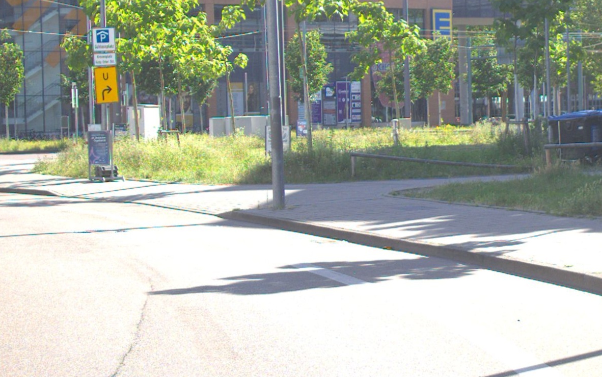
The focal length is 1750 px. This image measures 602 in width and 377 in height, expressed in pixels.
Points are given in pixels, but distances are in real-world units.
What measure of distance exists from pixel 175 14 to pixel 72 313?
4284 centimetres

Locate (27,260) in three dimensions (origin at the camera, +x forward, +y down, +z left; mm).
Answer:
(19572, 798, 3038)

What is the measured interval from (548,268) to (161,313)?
4391 mm

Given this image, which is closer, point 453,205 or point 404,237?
point 404,237

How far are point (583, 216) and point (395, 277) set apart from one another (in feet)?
21.2

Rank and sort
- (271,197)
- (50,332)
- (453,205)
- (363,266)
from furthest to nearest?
(271,197) > (453,205) > (363,266) > (50,332)

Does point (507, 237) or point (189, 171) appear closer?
point (507, 237)

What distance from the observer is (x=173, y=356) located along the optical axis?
11387 millimetres

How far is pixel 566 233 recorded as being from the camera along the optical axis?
20135 mm

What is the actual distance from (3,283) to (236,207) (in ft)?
44.3

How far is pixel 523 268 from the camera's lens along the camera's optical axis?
1740cm

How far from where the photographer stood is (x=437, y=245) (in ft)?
66.5

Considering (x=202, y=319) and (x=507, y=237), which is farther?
(x=507, y=237)

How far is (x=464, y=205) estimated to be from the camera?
85.5 feet

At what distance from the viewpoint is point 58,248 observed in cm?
2170

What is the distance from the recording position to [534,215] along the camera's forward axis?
23.5 m

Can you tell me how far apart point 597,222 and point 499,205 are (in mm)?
4228

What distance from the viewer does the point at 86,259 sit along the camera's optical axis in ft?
64.8

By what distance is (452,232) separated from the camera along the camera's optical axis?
21564mm

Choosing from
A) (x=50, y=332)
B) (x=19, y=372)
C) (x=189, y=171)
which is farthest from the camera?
(x=189, y=171)

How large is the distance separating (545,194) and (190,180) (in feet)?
50.6

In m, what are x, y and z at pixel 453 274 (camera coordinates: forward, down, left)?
(17.13, 0.84, -1.49)

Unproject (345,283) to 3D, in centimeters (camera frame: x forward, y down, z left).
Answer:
(1646, 89, -42)
